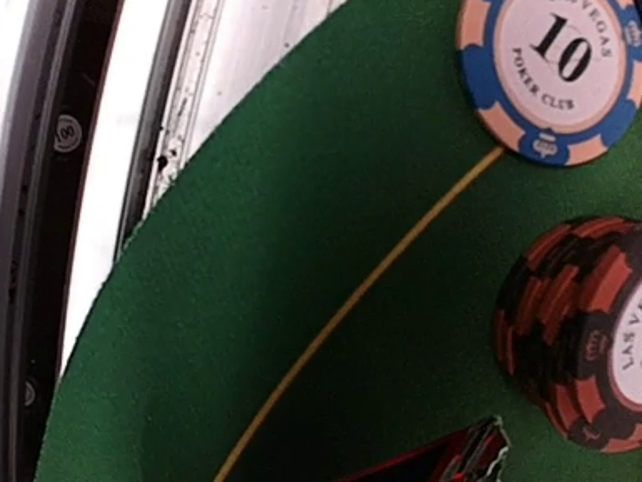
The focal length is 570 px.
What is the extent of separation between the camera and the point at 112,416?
3.75 inches

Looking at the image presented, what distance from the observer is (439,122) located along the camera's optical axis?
0.091 meters

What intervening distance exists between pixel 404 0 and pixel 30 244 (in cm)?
7.5

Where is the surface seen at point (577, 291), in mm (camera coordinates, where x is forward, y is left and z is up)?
(78, -38, -7)

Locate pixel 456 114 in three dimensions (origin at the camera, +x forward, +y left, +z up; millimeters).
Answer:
(91, -22, 21)

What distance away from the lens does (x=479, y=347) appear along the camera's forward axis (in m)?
0.103

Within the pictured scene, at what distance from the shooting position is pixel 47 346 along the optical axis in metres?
0.097

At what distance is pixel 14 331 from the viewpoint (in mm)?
93

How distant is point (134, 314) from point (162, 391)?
0.015m

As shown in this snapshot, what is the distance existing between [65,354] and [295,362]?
0.043m

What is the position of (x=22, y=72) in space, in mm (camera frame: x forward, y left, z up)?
(81, 48, 28)

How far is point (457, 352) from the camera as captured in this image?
4.03 inches

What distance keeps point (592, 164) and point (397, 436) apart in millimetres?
64

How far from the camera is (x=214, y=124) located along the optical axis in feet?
0.293

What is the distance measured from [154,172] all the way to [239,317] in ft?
0.092

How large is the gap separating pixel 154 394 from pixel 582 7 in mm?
102

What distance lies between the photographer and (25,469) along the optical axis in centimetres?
10.3

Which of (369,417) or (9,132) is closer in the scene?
(9,132)

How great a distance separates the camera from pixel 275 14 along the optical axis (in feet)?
0.283
